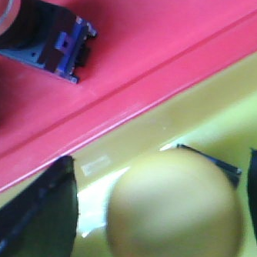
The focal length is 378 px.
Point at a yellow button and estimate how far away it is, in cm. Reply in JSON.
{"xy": [173, 210], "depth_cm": 10.2}
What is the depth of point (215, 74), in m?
0.16
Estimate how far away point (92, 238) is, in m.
0.18
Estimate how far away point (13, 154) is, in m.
0.16
